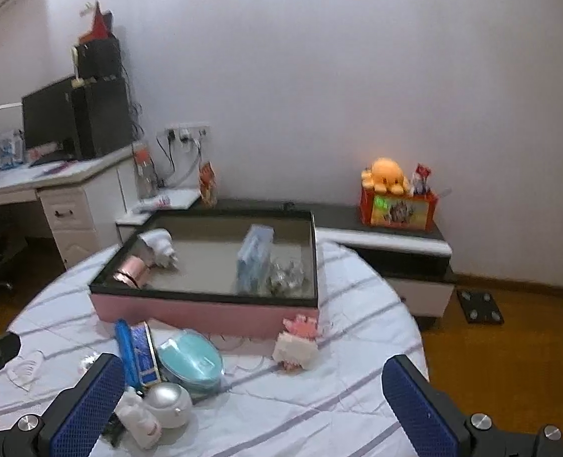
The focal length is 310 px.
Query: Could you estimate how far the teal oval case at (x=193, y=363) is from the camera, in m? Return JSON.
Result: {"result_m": 0.264}
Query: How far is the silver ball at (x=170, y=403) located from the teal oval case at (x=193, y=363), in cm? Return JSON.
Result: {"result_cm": 5.3}
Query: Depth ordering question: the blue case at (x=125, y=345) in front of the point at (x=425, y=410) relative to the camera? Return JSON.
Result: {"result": false}
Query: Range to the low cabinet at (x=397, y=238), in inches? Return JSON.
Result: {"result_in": 47.6}
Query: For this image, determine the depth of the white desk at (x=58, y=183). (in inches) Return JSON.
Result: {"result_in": 40.7}
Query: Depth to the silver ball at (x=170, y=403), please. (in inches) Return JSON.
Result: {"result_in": 8.4}
